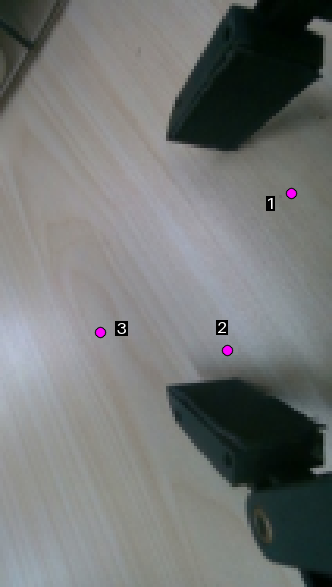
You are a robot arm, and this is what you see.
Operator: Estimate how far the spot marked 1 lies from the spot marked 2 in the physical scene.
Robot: 5.6 centimetres.
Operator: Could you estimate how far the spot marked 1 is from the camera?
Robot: 9.5 centimetres.
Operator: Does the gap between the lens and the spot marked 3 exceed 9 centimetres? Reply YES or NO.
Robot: YES.
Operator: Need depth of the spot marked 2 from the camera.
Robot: 10.5 centimetres.
